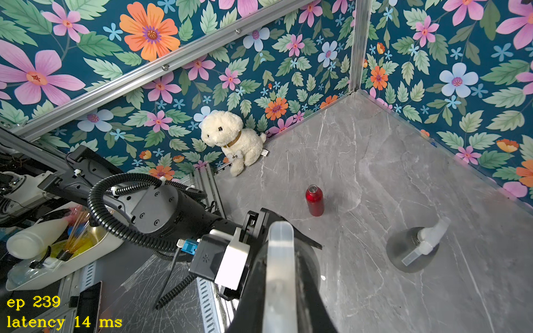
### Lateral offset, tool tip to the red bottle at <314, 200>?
10.0 cm to the right

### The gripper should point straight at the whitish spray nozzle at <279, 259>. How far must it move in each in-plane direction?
0.1 cm to the right and 2.0 cm up

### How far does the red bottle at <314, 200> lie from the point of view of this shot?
about 49.6 cm

